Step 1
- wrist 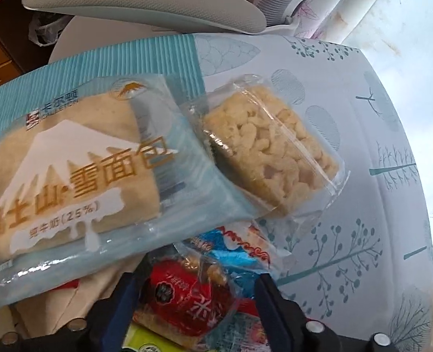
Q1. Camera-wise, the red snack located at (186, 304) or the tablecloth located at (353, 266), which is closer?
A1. The red snack.

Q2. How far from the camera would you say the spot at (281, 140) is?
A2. Roughly 13.1 centimeters.

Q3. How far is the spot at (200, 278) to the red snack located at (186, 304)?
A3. Roughly 1.4 centimeters.

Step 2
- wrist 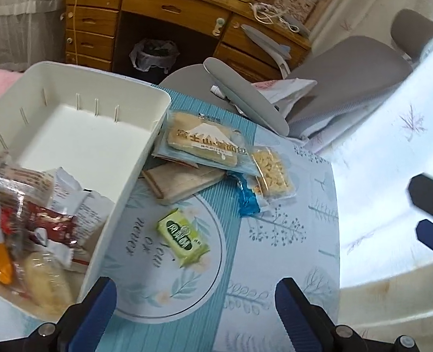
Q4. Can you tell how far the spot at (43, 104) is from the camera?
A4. Roughly 33.8 centimeters.

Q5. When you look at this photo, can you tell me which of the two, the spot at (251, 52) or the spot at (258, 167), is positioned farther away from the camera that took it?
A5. The spot at (251, 52).

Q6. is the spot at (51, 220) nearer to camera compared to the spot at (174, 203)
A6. Yes.

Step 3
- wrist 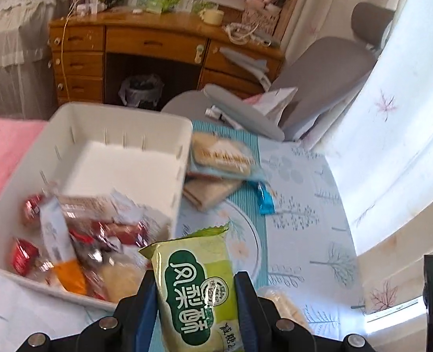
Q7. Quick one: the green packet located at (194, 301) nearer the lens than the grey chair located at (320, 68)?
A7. Yes.

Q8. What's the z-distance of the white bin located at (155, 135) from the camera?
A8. Roughly 43.0 centimeters.

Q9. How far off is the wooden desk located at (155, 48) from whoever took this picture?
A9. Roughly 100.8 centimeters.

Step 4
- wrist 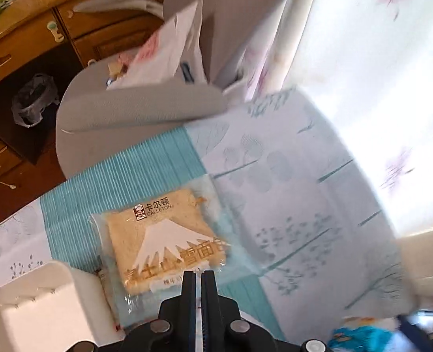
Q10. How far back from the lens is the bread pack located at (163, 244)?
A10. Roughly 22.5 centimeters.

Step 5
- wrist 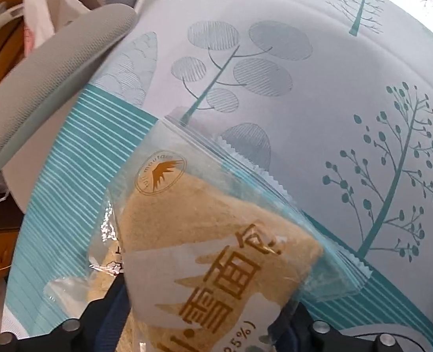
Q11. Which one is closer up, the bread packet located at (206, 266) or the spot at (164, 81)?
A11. The bread packet located at (206, 266).

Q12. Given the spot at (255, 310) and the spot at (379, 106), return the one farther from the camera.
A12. The spot at (379, 106).

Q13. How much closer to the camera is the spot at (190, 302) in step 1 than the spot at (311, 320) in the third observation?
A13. 21.6 centimeters.

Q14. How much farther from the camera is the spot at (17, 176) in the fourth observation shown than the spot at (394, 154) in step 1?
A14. 79.4 centimeters.

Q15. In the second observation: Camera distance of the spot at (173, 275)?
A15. Roughly 27.9 centimeters.

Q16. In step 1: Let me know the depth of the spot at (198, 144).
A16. Roughly 11.9 centimeters.

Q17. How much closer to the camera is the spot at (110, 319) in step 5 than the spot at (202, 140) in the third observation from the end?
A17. 38.3 centimeters.

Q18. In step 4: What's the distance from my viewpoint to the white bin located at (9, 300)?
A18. Roughly 20.1 centimeters.

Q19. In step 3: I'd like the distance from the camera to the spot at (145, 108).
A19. Roughly 147.5 centimeters.

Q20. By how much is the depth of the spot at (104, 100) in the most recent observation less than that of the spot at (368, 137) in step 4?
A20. 13.3 centimeters.

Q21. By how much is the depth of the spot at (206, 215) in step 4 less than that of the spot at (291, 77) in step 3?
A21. 59.1 centimeters.

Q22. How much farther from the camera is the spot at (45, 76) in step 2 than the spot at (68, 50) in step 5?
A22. 14.5 centimeters.

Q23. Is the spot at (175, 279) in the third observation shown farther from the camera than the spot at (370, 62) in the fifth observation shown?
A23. No.

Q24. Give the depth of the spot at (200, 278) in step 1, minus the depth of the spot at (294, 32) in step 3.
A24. -84.9 centimeters.

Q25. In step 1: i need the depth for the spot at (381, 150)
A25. Roughly 17.9 centimeters.

